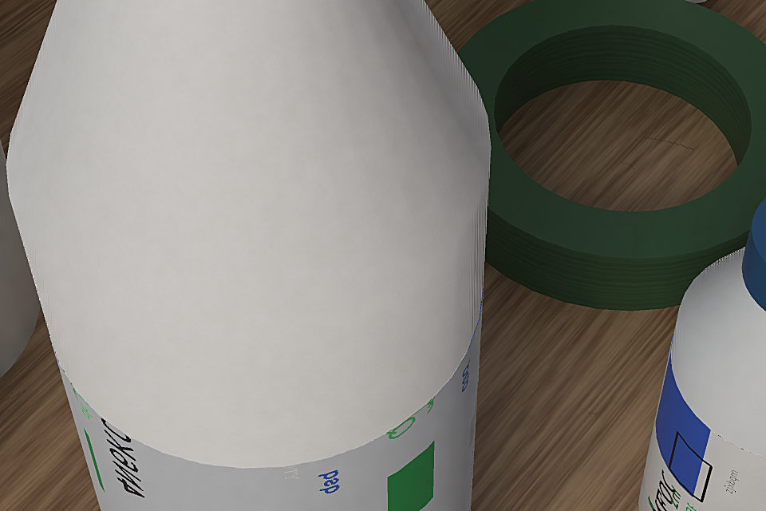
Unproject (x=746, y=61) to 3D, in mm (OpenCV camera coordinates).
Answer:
(111, -59, 494)

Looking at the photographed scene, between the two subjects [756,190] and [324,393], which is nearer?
[324,393]

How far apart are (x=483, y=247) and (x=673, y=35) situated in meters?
0.26

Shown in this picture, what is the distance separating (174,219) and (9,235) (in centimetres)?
22.2

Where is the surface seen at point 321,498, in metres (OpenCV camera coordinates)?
(-0.010, 0.040, 0.270)

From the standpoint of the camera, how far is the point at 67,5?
8.86 inches

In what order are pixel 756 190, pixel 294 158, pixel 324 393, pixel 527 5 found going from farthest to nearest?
pixel 527 5 → pixel 756 190 → pixel 324 393 → pixel 294 158

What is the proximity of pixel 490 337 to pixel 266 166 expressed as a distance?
0.811 feet

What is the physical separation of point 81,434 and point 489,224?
19.9 cm

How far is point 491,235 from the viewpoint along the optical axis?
1.529 ft

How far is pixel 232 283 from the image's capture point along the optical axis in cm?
22.8

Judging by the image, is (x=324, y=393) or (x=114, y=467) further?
(x=114, y=467)

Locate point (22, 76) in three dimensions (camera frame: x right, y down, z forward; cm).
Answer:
(-11.7, -5.8, 52.8)

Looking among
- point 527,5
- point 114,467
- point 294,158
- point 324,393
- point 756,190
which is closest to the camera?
point 294,158

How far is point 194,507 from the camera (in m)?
0.27

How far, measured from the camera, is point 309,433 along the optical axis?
0.833ft

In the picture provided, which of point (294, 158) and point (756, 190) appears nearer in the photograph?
point (294, 158)

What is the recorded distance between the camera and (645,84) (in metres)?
0.52

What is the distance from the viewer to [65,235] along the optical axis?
235 millimetres

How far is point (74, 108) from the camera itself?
8.90 inches

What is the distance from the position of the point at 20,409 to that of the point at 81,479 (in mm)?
30

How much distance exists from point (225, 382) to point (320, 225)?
3.1cm

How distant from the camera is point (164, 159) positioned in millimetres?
220
